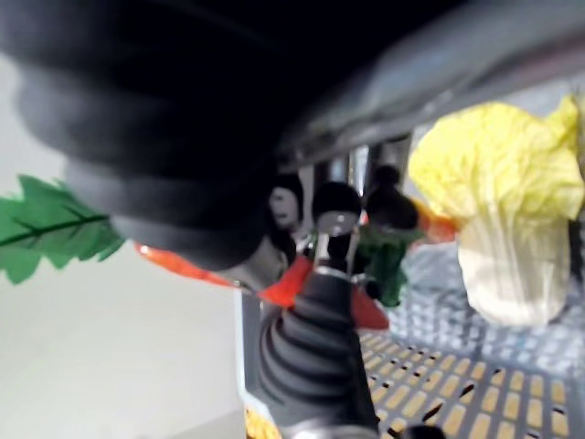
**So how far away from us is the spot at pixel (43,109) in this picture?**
45 mm.

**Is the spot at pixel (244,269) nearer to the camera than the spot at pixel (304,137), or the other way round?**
The spot at pixel (304,137).

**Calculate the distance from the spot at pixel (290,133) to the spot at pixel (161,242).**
39 mm.

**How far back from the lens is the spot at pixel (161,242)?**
65 mm.

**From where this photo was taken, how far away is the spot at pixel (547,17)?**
34 mm.

